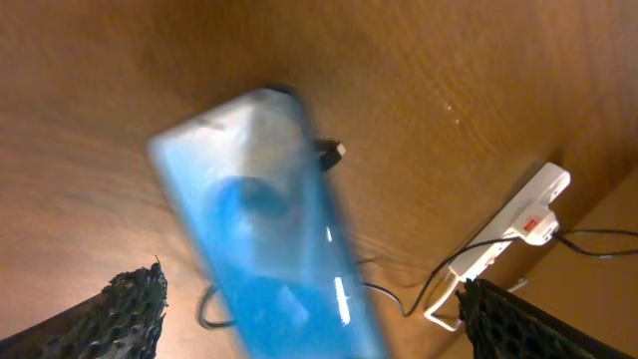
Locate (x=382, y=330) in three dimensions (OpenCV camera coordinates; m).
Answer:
(0.096, 0.230, 0.494)

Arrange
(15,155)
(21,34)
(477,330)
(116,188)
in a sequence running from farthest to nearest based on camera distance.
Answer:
(116,188), (15,155), (21,34), (477,330)

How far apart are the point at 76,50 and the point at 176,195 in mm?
90

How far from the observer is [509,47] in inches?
10.49

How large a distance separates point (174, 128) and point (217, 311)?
0.177 meters

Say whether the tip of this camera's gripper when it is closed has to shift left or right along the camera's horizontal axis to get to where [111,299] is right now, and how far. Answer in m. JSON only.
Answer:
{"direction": "left", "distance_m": 0.047}

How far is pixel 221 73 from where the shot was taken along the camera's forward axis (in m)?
0.169

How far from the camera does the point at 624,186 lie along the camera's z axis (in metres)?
0.680

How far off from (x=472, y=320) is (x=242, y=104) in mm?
151

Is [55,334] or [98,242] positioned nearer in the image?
[55,334]

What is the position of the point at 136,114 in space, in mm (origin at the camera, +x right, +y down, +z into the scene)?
(-92, -33, 160)

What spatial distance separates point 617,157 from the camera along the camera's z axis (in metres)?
0.573

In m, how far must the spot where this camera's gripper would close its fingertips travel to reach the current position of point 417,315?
0.503

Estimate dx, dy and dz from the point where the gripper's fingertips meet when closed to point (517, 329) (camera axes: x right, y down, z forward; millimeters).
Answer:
(49, 2, -18)

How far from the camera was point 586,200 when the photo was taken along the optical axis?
640mm

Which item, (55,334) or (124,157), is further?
(124,157)

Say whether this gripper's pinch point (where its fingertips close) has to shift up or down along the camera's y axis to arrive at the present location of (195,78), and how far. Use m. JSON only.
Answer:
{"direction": "up", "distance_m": 0.086}

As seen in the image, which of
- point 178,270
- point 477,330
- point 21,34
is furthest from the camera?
point 178,270

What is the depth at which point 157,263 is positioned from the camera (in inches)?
8.49

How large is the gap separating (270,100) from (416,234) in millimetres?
255

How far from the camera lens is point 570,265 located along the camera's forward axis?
697 mm

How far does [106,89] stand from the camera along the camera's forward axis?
0.148m

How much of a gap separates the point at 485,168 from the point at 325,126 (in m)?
0.233

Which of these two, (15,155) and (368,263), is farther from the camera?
(368,263)

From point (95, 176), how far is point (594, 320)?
871mm

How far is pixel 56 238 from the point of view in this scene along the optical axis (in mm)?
176

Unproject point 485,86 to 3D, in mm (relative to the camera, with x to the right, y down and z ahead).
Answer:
(145, -82, 280)
